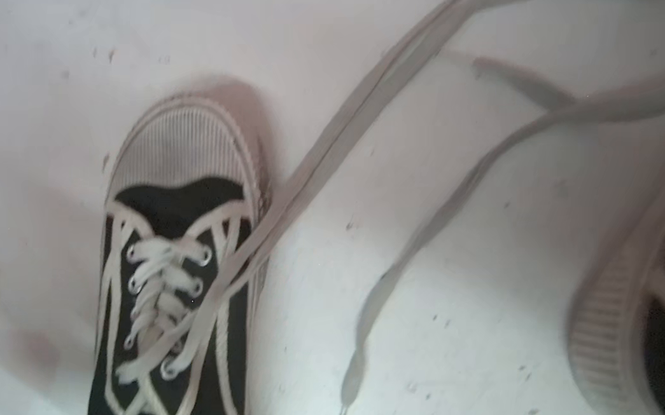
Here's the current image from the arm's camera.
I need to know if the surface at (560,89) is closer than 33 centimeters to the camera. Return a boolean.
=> True
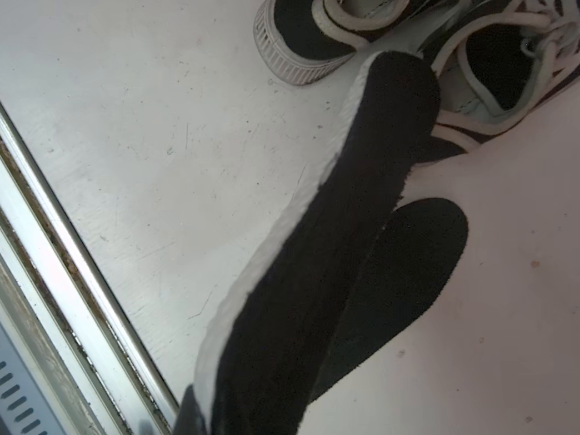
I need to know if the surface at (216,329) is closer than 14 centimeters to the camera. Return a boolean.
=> True
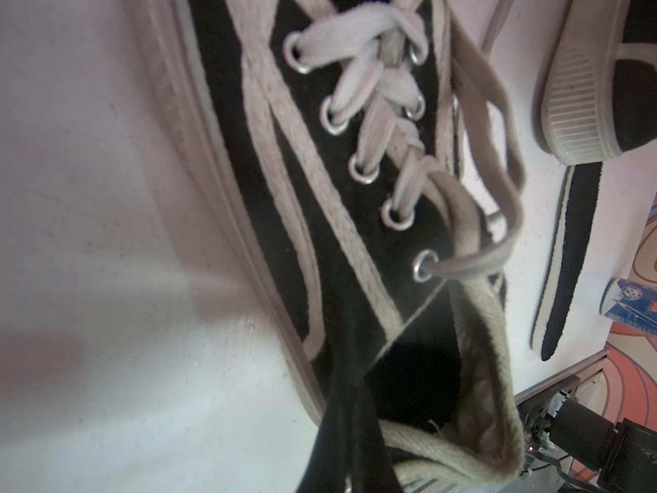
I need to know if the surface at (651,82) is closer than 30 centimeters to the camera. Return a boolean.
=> True
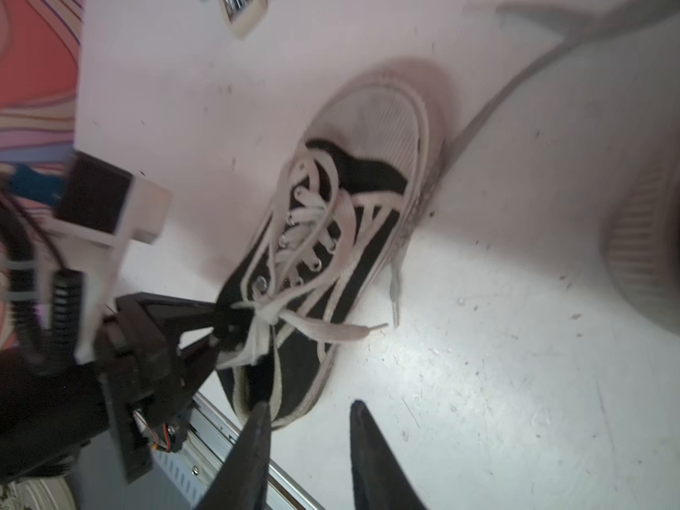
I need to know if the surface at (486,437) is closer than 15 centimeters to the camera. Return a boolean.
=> False
